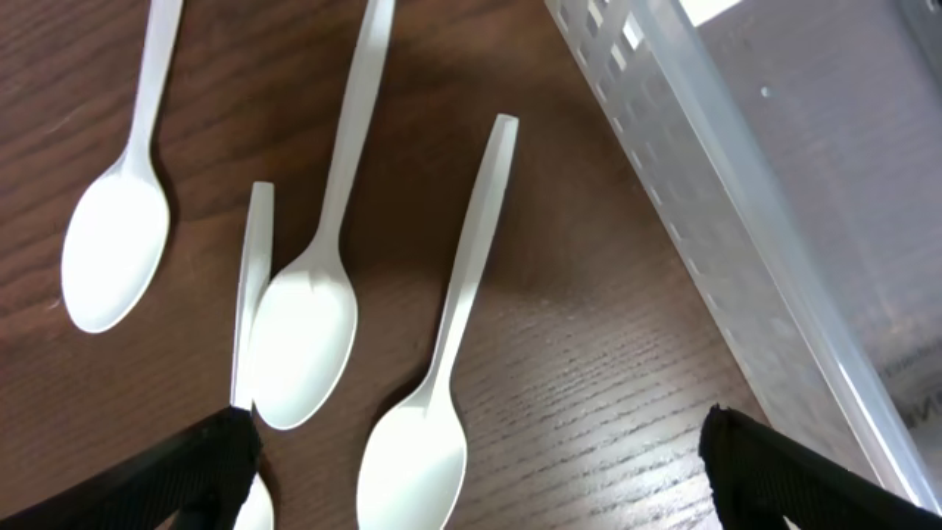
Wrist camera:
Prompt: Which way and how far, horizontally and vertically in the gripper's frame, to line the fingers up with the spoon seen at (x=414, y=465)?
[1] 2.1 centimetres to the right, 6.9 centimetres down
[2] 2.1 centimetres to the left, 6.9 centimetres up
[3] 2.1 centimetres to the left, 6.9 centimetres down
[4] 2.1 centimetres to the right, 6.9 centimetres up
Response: 3

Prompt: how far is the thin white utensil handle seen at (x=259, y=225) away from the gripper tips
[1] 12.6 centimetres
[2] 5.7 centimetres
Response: 1

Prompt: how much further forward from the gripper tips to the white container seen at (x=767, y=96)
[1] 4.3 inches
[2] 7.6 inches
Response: 1

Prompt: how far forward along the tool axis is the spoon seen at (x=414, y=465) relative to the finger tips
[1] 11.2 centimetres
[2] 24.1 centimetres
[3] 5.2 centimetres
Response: 3

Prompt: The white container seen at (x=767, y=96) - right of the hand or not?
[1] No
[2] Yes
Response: 2

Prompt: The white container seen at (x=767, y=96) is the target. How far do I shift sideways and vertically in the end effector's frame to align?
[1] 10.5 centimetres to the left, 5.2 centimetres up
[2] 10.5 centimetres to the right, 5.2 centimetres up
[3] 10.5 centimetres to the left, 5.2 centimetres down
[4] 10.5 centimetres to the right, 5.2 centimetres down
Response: 2

